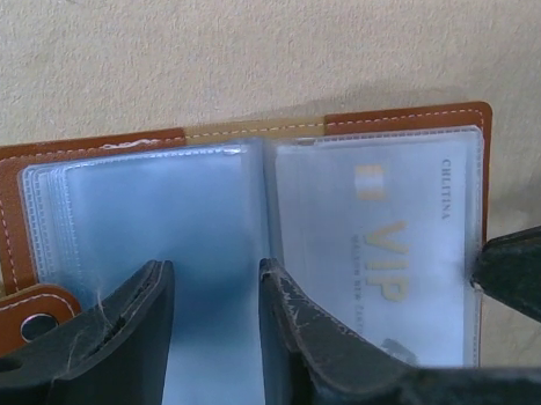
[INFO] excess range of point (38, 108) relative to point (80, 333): 5.1 centimeters
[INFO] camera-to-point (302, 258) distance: 16.1 centimeters
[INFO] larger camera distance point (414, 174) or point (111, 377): point (414, 174)
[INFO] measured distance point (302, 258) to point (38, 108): 9.1 centimeters
